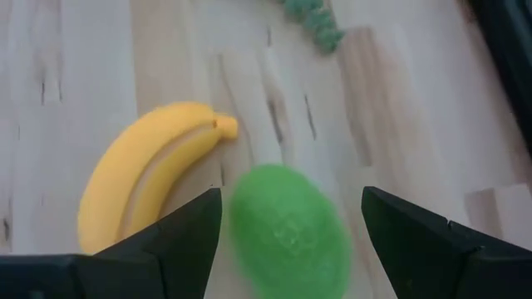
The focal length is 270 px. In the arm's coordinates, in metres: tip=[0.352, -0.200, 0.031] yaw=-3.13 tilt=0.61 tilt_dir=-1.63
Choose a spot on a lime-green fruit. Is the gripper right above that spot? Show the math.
Lime-green fruit: pixel (287, 228)
Spot straight below the gripper: (287, 200)
Offset right in the image ≈ -0.001 m
Offset up in the image ≈ -0.013 m
Image right, in the arm's axes = (cos(yaw), sin(yaw)) = (cos(-3.13), sin(-3.13)) = (-1.000, -0.012)
Image up, in the arm's axes = (-sin(yaw), cos(yaw)) = (0.012, -1.000)
Move = offset right · image right + offset up · image up = -0.001 · (-1.000, -0.012) + (-0.013) · (0.012, -1.000) = (0.001, 0.013) m
Goal = tip + move = (0.352, -0.200) + (0.001, 0.013) = (0.353, -0.187) m
Distance to move = √(0.001² + 0.013²) = 0.013 m
Lined up (within 0.02 m)? 0.013 < 0.02, so yes
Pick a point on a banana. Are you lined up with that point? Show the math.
Banana: pixel (150, 187)
Spot straight below the gripper: (287, 200)
Offset right in the image ≈ -0.064 m
Offset up in the image ≈ 0.006 m
Image right, in the arm's axes = (cos(yaw), sin(yaw)) = (cos(-3.13), sin(-3.13)) = (-1.000, -0.012)
Image up, in the arm's axes = (-sin(yaw), cos(yaw)) = (0.012, -1.000)
Move = offset right · image right + offset up · image up = -0.064 · (-1.000, -0.012) + 0.006 · (0.012, -1.000) = (0.064, -0.005) m
Goal = tip + move = (0.352, -0.200) + (0.064, -0.005) = (0.416, -0.205) m
Distance to move = √(0.064² + (-0.005)²) = 0.064 m
Lined up (within 0.02 m)? 0.064 ≥ 0.02, so no
